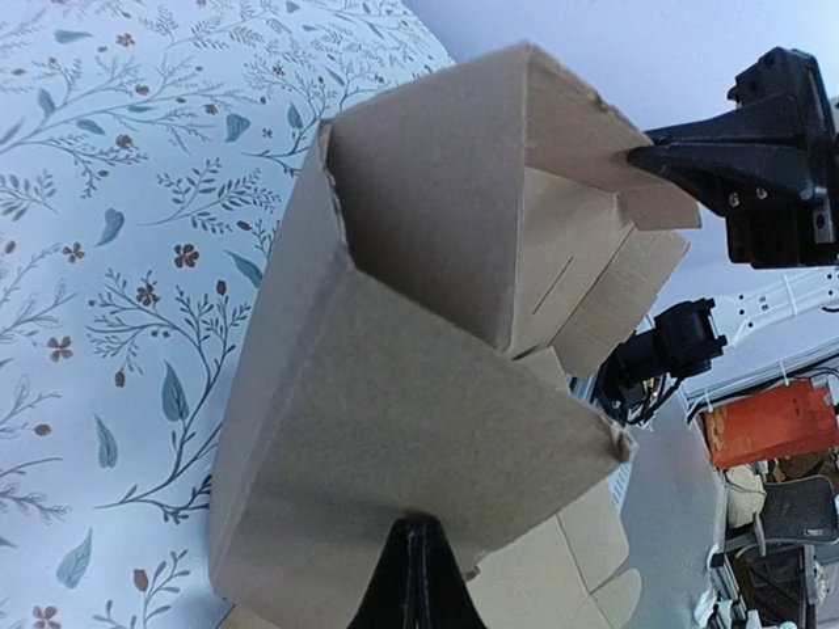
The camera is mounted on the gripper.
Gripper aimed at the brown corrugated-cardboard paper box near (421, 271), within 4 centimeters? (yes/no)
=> No
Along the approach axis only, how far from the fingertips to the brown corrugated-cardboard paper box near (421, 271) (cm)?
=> 2.3
